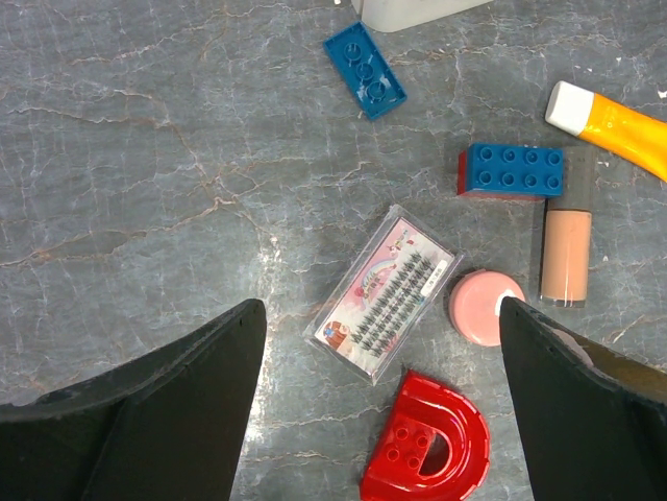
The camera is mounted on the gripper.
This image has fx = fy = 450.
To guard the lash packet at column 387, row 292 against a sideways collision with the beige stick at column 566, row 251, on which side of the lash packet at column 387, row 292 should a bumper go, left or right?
right
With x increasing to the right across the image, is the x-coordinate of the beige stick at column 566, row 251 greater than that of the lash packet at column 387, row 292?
yes
